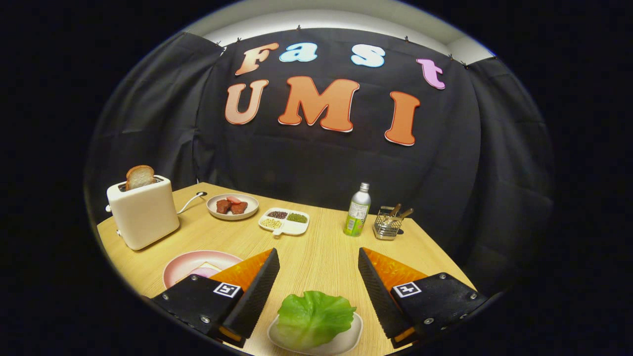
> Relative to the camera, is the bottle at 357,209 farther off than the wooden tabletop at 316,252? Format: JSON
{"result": true}
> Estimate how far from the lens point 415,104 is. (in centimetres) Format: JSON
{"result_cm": 62.0}
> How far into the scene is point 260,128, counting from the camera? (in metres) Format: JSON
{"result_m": 0.799}
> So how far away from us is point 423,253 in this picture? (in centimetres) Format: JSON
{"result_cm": 38.2}
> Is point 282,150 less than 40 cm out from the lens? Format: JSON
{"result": false}
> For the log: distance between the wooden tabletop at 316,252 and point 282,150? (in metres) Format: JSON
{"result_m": 0.613}
